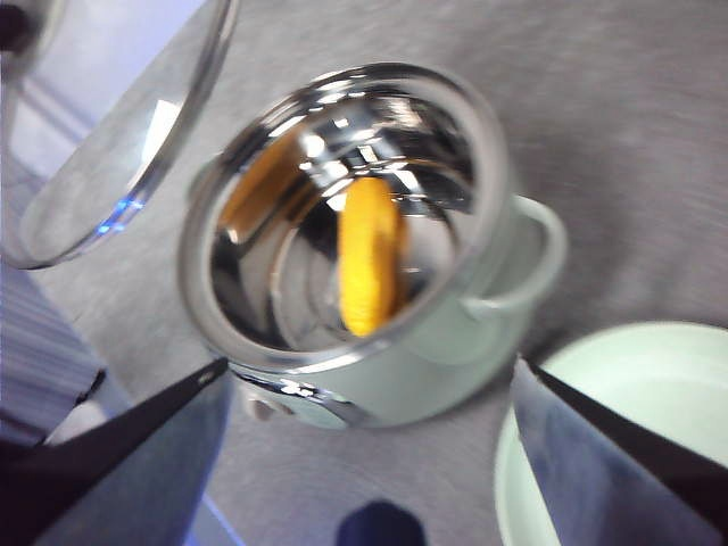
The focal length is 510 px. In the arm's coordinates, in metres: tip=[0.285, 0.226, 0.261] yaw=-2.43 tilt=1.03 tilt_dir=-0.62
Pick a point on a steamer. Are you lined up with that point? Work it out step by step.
Steamer: pixel (375, 342)
Going straight down, the gripper lands at: (507, 520)
Offset right in the image ≈ -0.043 m
Offset up in the image ≈ 0.071 m
Image right, in the arm's axes = (cos(yaw), sin(yaw)) = (cos(-2.43), sin(-2.43)) = (-0.757, -0.653)
Image up, in the arm's axes = (-sin(yaw), cos(yaw)) = (0.653, -0.757)
Move = offset right · image right + offset up · image up = -0.043 · (-0.757, -0.653) + 0.071 · (0.653, -0.757) = (0.079, -0.026) m
New position = tip + move = (0.285, 0.226) + (0.079, -0.026) = (0.364, 0.200) m
Distance to move = √(0.079² + (-0.026)²) = 0.083 m
Lined up (within 0.02 m)? 0.083 ≥ 0.02, so no
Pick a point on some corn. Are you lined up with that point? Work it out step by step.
Corn: pixel (370, 254)
Going straight down, the gripper lands at: (507, 520)
Offset right in the image ≈ -0.063 m
Offset up in the image ≈ 0.165 m
Image right, in the arm's axes = (cos(yaw), sin(yaw)) = (cos(-2.43), sin(-2.43)) = (-0.757, -0.653)
Image up, in the arm's axes = (-sin(yaw), cos(yaw)) = (0.653, -0.757)
Move = offset right · image right + offset up · image up = -0.063 · (-0.757, -0.653) + 0.165 · (0.653, -0.757) = (0.155, -0.084) m
New position = tip + move = (0.285, 0.226) + (0.155, -0.084) = (0.440, 0.142) m
Distance to move = √(0.155² + (-0.084)²) = 0.176 m
Lined up (within 0.02 m)? 0.176 ≥ 0.02, so no
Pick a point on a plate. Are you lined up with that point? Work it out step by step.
Plate: pixel (666, 381)
Going straight down, the gripper lands at: (507, 520)
Offset right in the image ≈ 0.107 m
Offset up in the image ≈ 0.075 m
Image right, in the arm's axes = (cos(yaw), sin(yaw)) = (cos(-2.43), sin(-2.43)) = (-0.757, -0.653)
Image up, in the arm's axes = (-sin(yaw), cos(yaw)) = (0.653, -0.757)
Move = offset right · image right + offset up · image up = 0.107 · (-0.757, -0.653) + 0.075 · (0.653, -0.757) = (-0.032, -0.127) m
New position = tip + move = (0.285, 0.226) + (-0.032, -0.127) = (0.253, 0.099) m
Distance to move = √((-0.032)² + (-0.127)²) = 0.131 m
Lined up (within 0.02 m)? 0.131 ≥ 0.02, so no
